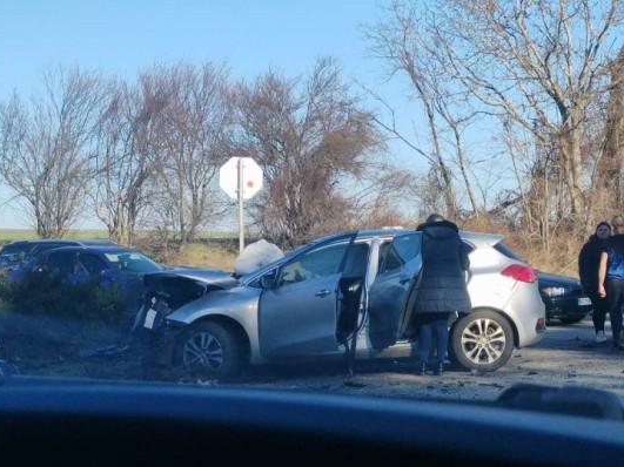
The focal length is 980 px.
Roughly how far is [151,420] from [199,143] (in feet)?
99.1

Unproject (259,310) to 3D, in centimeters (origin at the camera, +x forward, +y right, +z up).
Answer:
(1030, -56, -81)

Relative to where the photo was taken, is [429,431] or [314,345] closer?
[429,431]

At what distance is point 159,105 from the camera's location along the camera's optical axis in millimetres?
32378

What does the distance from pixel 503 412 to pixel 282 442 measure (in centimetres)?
48

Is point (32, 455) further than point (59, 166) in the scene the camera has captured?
No

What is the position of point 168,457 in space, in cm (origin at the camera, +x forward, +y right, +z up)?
(201, -29, -46)

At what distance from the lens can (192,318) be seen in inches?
400

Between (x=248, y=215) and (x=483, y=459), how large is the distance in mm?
27204

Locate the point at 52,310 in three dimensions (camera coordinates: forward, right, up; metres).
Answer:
(11.66, -3.09, -0.92)

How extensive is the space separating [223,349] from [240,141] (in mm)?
21308

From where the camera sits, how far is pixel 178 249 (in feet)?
102

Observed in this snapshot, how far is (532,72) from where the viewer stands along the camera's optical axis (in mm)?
28871

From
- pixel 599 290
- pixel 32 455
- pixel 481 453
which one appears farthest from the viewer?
pixel 599 290

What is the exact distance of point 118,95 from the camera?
32160 millimetres

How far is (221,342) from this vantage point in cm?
1022

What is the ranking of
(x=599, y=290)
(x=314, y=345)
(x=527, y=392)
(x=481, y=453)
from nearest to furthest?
(x=481, y=453), (x=527, y=392), (x=314, y=345), (x=599, y=290)

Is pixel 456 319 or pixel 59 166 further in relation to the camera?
pixel 59 166

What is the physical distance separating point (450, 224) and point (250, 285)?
7.31ft

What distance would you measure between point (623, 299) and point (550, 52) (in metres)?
18.0

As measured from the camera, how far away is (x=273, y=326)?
1027 cm

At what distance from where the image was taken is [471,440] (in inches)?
71.0

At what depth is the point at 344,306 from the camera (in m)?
10.1
